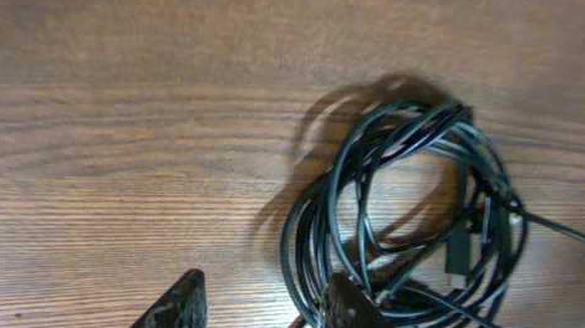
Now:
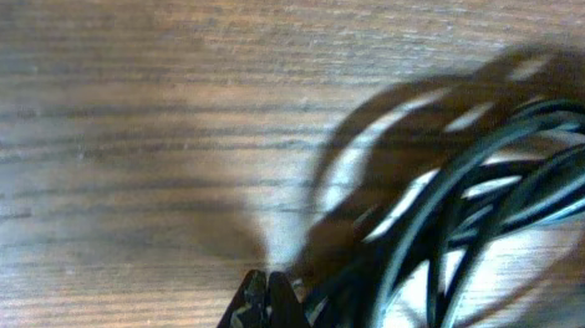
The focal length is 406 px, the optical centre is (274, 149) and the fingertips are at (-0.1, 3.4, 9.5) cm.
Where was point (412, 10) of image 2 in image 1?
[339, 57]
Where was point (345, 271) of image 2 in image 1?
[316, 185]
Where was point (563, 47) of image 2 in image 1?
[410, 76]
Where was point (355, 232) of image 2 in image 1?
[321, 167]
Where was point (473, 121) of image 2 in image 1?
[373, 109]
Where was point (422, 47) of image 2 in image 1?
[345, 74]
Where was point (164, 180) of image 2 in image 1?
[228, 133]
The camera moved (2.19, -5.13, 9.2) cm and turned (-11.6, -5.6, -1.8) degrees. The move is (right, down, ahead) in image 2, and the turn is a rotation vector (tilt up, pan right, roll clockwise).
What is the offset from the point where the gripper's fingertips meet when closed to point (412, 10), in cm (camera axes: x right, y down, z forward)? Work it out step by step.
Same point in image 1: (339, 57)
Lens distortion: small
Without the rotation = (339, 57) rotated by (11.6, 5.6, 1.8) degrees = (391, -35)
Shift in y = -35 - 10 = -45 px
Pixels from centre = -35 - 149 = -184 px
Depth = (focal length × move down - pixels from centre × move ahead) / shift = (406 × (-5.13) - (-184) × 9.2) / (-45) = (-2082.78 - (-1692.8)) / (-45) = -389.98 / (-45) = 8.7 cm
Right of the camera = (x - centre x) × depth / focal length = (412 - 274) × 8.7 / 406 = 3.0 cm
Down from the camera = (y - centre y) × depth / focal length = (10 - 149) × 8.7 / 406 = -3.0 cm
From the fingertips = (right, down, depth) - fingertips = (3.0, -3.0, 8.7) - (-0.1, 3.4, 9.5) = (3.1, -6.4, -0.8) cm
Between the fingers? no
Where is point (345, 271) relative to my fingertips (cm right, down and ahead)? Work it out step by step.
Same point in image 1: (316, 185)
Lens distortion: small
Without the rotation = (316, 185) rotated by (11.6, 5.6, 1.8) degrees = (357, 104)
Shift in y = 104 - 271 = -167 px
Pixels from centre = 104 - 149 = -45 px
Depth = (focal length × move down - pixels from centre × move ahead) / shift = (406 × (-5.13) - (-45) × 9.2) / (-167) = (-2082.78 - (-414)) / (-167) = -1668.78 / (-167) = 10.0 cm
Right of the camera = (x - centre x) × depth / focal length = (345 - 274) × 10.0 / 406 = 1.7 cm
Down from the camera = (y - centre y) × depth / focal length = (271 - 149) × 10.0 / 406 = 3.0 cm
From the fingertips = (right, down, depth) - fingertips = (1.7, 3.0, 10.0) - (-0.1, 3.4, 9.5) = (1.8, -0.4, 0.5) cm
Between the fingers? maybe
